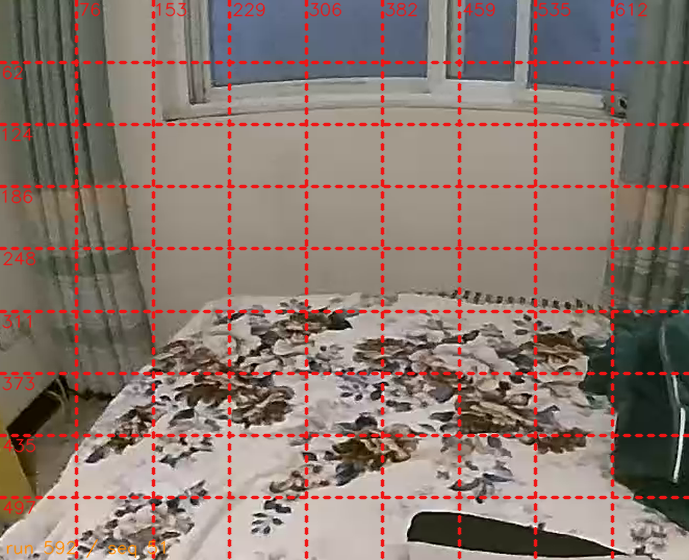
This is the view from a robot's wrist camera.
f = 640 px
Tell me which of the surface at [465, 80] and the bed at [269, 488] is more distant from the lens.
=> The surface at [465, 80].
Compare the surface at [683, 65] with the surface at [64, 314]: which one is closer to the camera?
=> The surface at [683, 65].
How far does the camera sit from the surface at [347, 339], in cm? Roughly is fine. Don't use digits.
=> One hundred forty centimetres.
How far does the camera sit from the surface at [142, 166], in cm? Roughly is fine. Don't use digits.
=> One hundred ninety-six centimetres.
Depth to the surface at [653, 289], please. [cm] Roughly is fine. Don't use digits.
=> One hundred fifty-five centimetres.
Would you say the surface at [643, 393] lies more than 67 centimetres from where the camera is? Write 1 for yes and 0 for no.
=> 1
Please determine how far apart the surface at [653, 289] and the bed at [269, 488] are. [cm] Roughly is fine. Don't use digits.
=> One hundred fifteen centimetres.
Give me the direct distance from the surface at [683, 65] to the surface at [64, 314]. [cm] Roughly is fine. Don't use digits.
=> One hundred ninety-nine centimetres.
